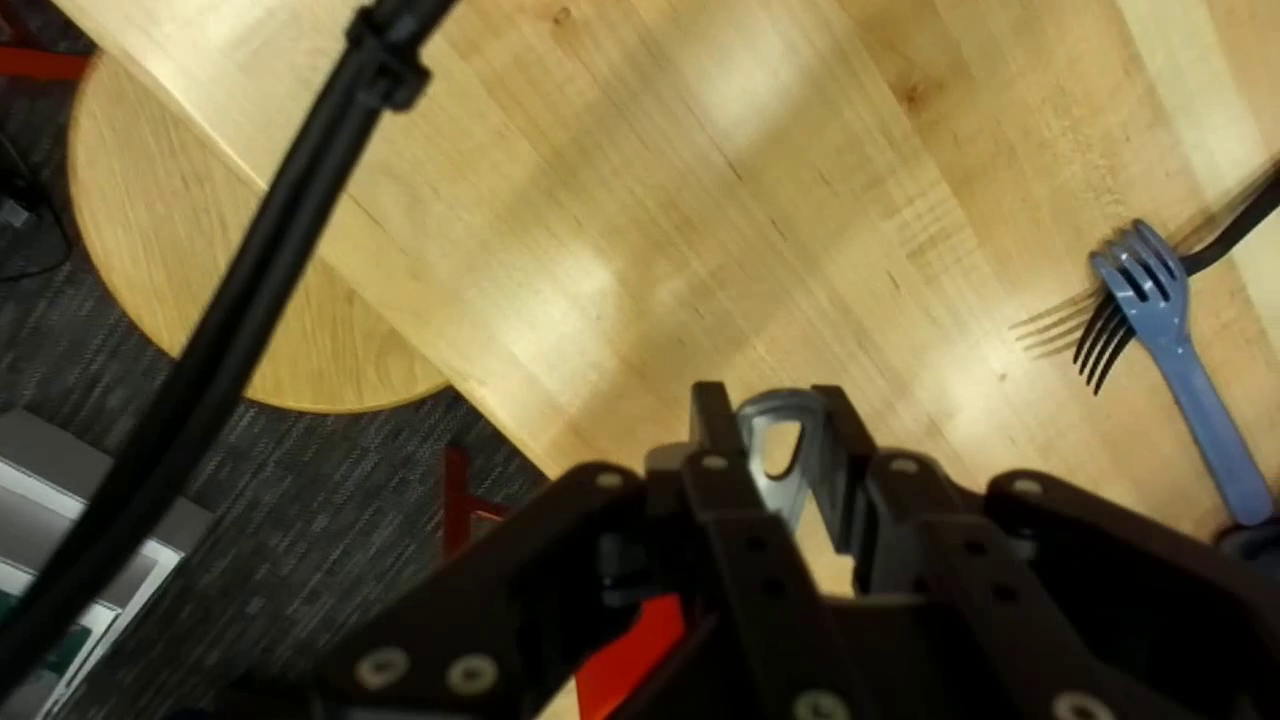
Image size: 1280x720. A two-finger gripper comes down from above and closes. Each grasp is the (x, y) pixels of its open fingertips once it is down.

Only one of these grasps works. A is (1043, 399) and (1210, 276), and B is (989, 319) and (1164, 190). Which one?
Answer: A

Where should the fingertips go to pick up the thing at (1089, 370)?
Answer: [[1025, 382], [1208, 242]]

